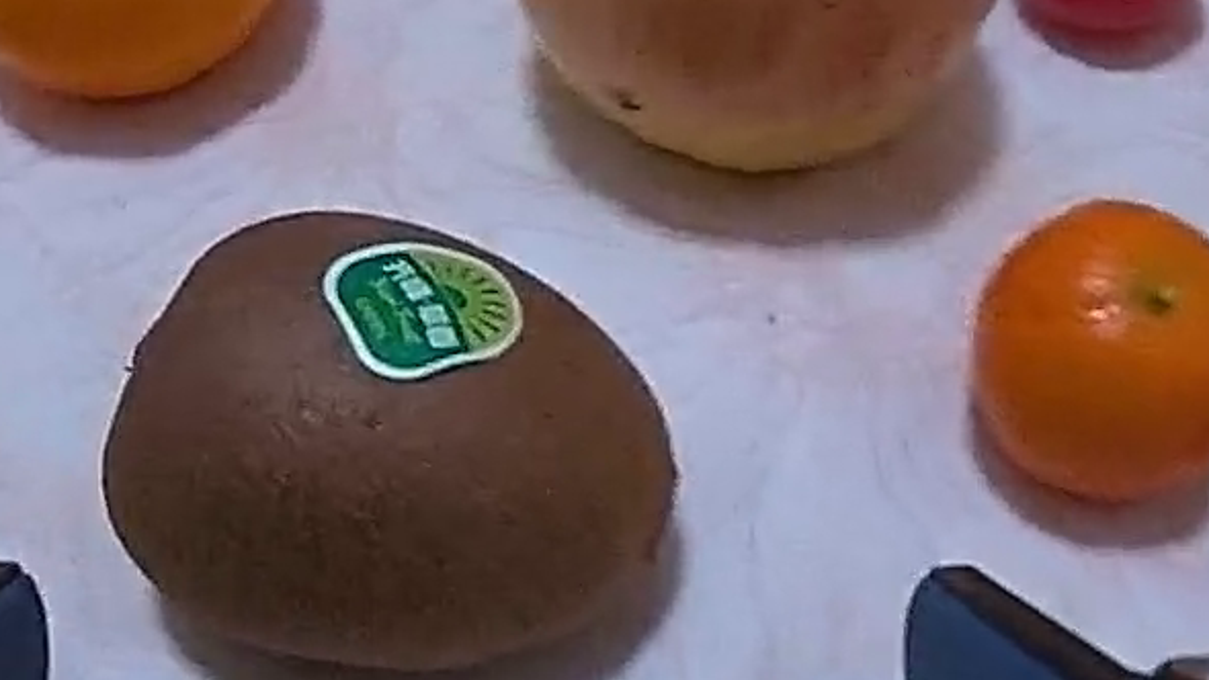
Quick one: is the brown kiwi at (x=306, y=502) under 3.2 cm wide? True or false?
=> False
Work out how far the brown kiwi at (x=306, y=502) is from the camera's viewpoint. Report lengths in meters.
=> 0.157 m, roughly.
